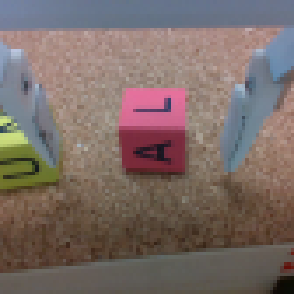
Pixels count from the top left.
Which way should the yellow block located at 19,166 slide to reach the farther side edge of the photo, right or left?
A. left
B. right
B.
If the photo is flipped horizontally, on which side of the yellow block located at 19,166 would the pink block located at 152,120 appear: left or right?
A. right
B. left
B.
